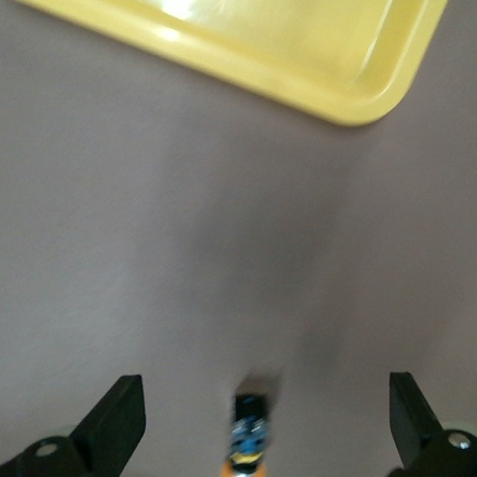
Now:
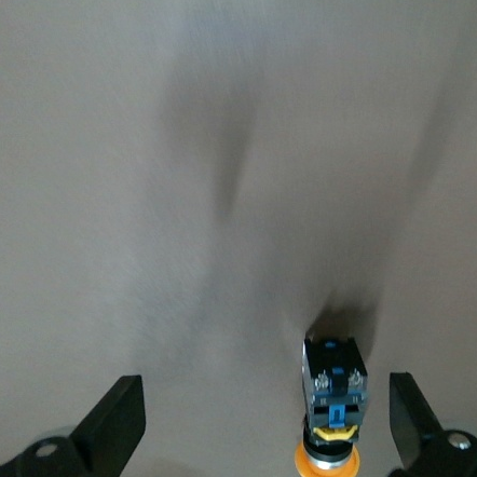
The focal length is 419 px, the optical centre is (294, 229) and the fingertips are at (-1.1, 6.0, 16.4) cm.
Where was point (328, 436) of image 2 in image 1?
[242, 459]
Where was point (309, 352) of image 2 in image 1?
[236, 402]
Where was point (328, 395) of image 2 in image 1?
[246, 432]
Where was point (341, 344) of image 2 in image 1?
[257, 399]
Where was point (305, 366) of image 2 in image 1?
[233, 411]
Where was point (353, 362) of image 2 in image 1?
[262, 412]
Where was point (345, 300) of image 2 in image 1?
[261, 372]
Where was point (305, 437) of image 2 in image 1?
[227, 459]
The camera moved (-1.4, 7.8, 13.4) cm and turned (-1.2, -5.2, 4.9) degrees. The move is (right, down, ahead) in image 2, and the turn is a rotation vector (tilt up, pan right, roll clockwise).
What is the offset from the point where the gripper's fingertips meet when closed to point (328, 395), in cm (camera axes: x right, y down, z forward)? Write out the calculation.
Match in image 1: (246, 432)
Lens distortion: small, but there's too little parallax to triangulate reliably
Estimated depth: about 20.9 cm
Right of the camera = (x - centre x) * depth / focal length = (328 - 294) * 20.9 / 419 = 1.7 cm
Down from the camera = (y - centre y) * depth / focal length = (395 - 229) * 20.9 / 419 = 8.3 cm
Offset = (right, down, depth) - fingertips = (1.7, 8.3, 20.9) - (-1.1, 6.0, 16.4) = (2.8, 2.3, 4.5) cm
Would the fingertips close on that exact spot? no
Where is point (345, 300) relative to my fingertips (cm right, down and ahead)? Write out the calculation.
Match in image 1: (261, 372)
Lens distortion: small
Without the rotation = (261, 372) rotated by (1.2, 5.2, -4.9) degrees = (311, 363)
Disparity in y = 363 - 300 = 63 px
Pixels from centre = 363 - 229 = 134 px
Depth = (focal length * move down - pixels from centre * move ahead) / disparity = (419 * 7.8 - 134 * 13.4) / 63 = (3268.2 - 1795.6) / 63 = 1472.6 / 63 = 23.4 cm
Right of the camera = (x - centre x) * depth / focal length = (345 - 294) * 23.4 / 419 = 2.8 cm
Down from the camera = (y - centre y) * depth / focal length = (300 - 229) * 23.4 / 419 = 4.0 cm
Offset = (right, down, depth) - fingertips = (2.8, 4.0, 23.4) - (-1.1, 6.0, 16.4) = (3.9, -2.0, 7.0) cm
Would the fingertips close on that exact spot? no
